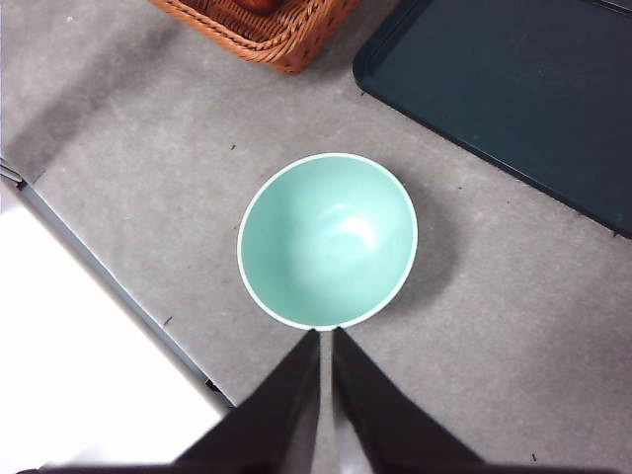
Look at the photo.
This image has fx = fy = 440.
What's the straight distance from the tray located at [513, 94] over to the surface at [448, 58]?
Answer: 6.1 cm
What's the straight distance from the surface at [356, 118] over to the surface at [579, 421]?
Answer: 26.4 cm
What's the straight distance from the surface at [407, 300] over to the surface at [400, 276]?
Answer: 4.0 cm
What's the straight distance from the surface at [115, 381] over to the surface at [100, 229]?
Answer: 13.8 cm
